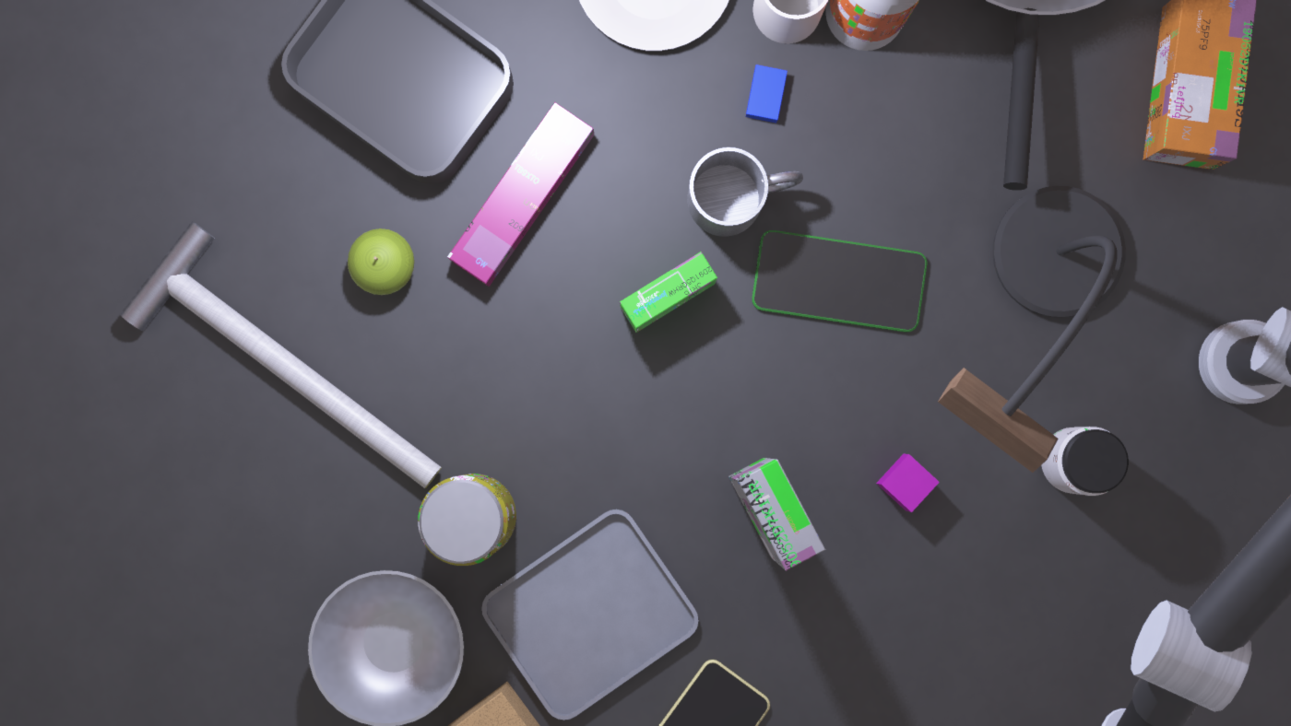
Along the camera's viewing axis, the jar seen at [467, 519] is 1.63 meters out.
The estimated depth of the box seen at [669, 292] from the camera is 1.70 meters.
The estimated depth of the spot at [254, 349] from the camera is 1.75 meters.
